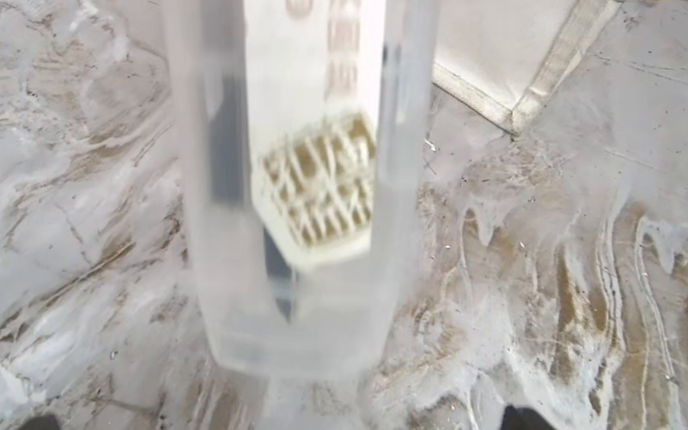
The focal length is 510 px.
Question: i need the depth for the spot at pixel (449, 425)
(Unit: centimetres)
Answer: 25.2

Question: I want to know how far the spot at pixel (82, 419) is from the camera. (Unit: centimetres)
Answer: 23.6

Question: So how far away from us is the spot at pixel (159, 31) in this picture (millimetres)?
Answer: 332

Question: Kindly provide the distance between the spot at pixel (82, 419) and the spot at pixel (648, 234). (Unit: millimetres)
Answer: 300

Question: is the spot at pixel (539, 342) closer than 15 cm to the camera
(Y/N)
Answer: N

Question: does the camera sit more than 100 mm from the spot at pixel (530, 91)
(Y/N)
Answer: Y

